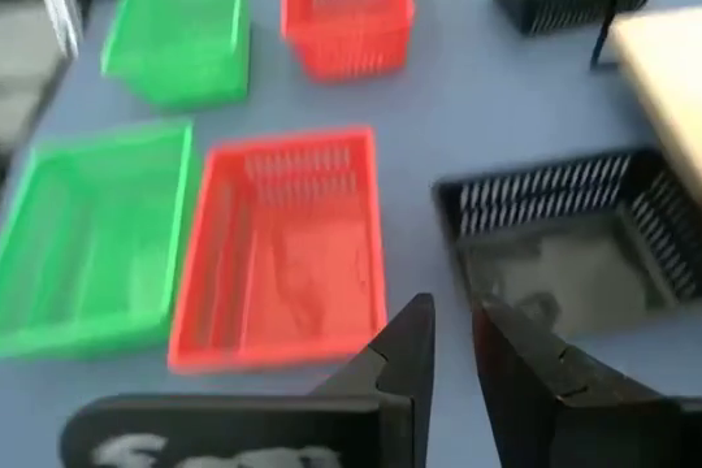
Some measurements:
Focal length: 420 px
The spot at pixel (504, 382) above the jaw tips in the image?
no

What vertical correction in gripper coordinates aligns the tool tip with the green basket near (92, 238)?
down 5.4 cm

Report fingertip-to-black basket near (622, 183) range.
23.1 cm

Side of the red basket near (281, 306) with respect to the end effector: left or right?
left

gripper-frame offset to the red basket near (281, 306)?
left 9.7 cm, down 8.6 cm, forward 14.6 cm

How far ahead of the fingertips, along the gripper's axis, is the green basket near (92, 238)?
18.6 cm

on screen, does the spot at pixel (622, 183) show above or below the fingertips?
above

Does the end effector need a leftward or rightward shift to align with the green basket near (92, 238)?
left

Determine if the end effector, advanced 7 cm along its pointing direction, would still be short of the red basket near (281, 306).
yes

